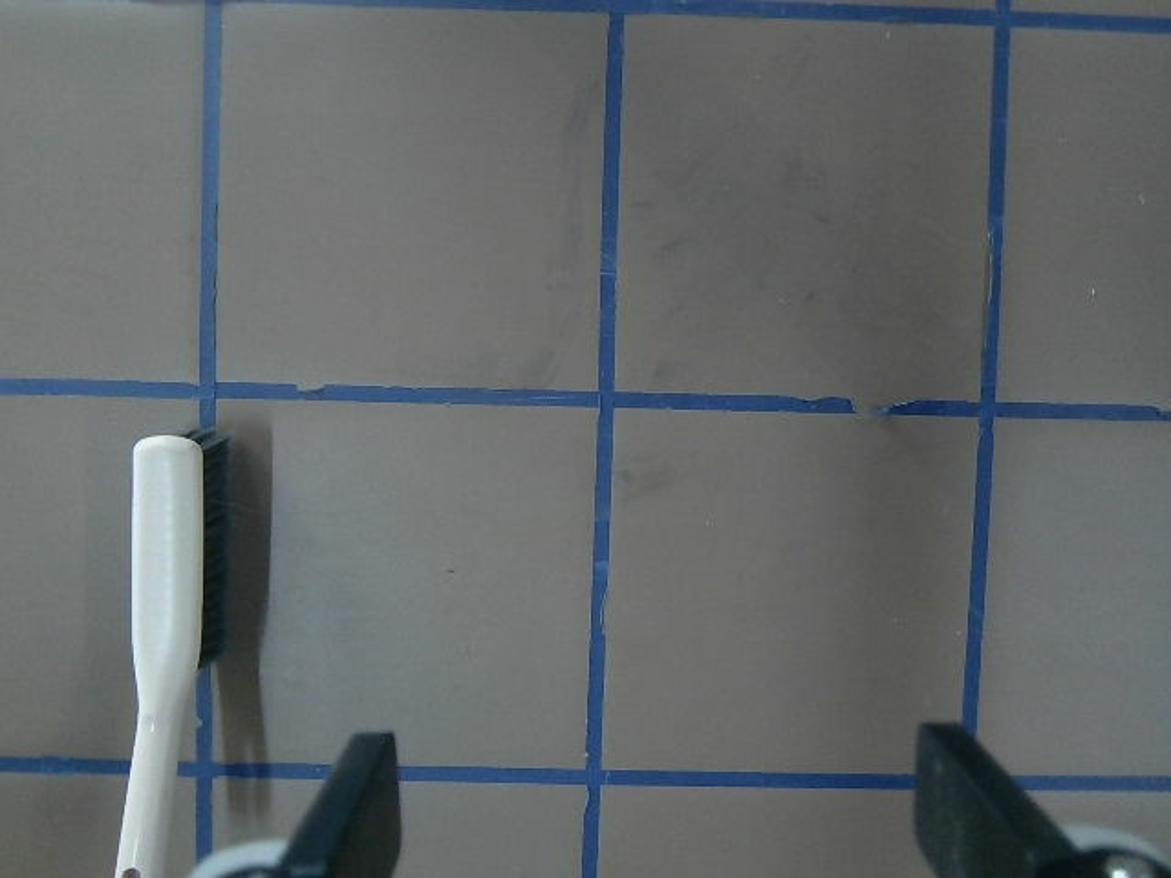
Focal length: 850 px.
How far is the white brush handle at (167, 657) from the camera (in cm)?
45.2
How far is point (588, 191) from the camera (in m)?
0.510
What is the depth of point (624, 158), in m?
0.509
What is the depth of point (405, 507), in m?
0.521
